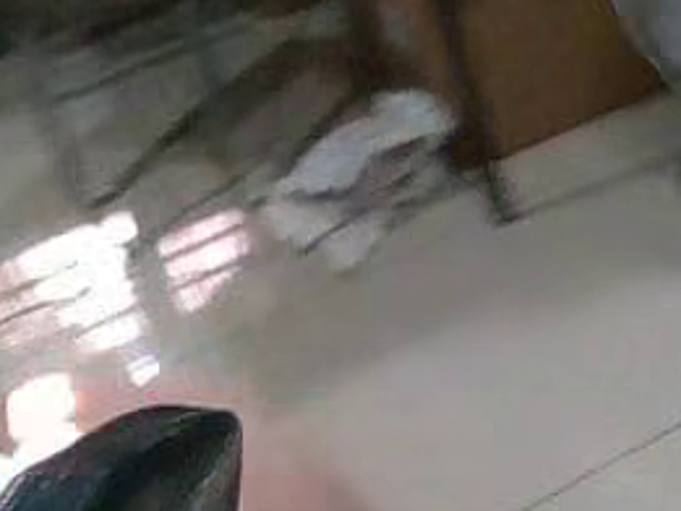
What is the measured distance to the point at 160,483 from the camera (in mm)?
87

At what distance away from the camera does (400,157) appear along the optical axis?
155.0 centimetres

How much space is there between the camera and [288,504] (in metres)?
0.675

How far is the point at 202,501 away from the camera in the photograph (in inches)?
3.78

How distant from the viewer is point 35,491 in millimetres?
83

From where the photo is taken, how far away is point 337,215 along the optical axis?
155.6 cm
